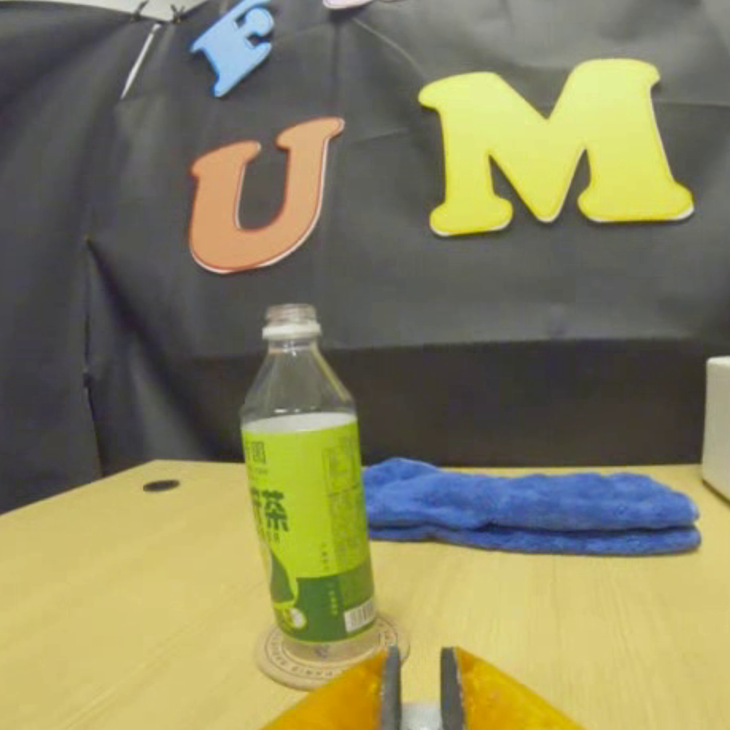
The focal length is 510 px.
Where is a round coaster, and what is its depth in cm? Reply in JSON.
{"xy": [299, 673], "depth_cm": 23.9}
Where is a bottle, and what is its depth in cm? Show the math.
Position in the image: (299, 419)
Edge pixels: (250, 490), (361, 478)
Span in the image = √((361 − 250)² + (490 − 478)²) = 112 px
Actual span ≈ 5.7 cm
Depth = focal length × actual span ÷ span in the image = 510 × 5.7 ÷ 112 = 26.0 cm
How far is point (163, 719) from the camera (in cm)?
19.0
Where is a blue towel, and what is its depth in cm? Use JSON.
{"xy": [582, 514], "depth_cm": 41.5}
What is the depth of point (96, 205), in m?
0.87
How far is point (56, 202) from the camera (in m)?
0.77
